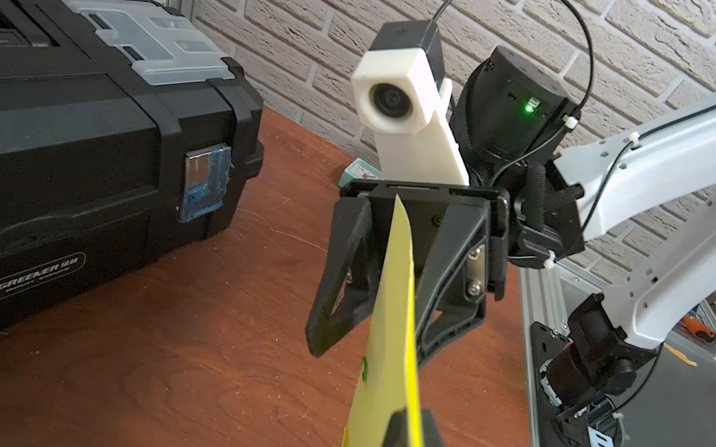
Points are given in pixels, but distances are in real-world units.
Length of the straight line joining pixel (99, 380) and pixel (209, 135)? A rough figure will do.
approximately 203 mm
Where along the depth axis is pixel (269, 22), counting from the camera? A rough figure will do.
approximately 688 mm
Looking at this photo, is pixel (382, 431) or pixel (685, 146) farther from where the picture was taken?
pixel (685, 146)
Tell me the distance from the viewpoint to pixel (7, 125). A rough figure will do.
approximately 264 mm
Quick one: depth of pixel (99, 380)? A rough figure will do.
approximately 351 mm
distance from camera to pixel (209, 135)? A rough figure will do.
approximately 365 mm
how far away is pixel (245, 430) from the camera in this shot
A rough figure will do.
approximately 359 mm
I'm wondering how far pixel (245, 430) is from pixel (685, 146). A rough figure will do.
approximately 419 mm
